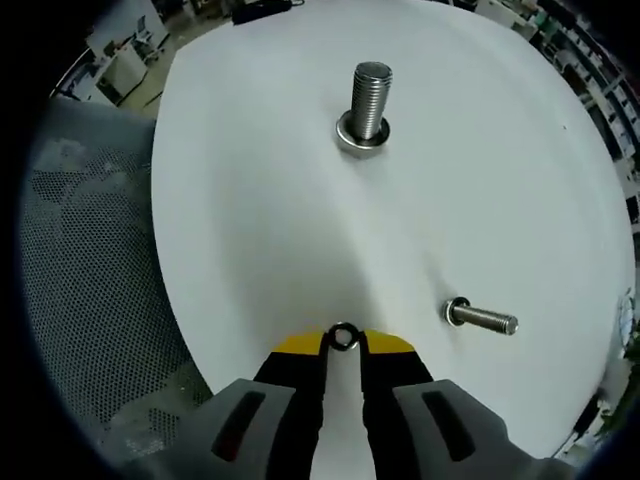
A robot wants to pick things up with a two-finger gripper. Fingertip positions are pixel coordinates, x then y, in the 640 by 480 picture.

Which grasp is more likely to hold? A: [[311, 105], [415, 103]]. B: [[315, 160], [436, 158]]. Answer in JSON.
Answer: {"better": "A", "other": "misses"}

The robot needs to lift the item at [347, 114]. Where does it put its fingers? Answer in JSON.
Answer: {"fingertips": [[332, 104], [402, 118]]}

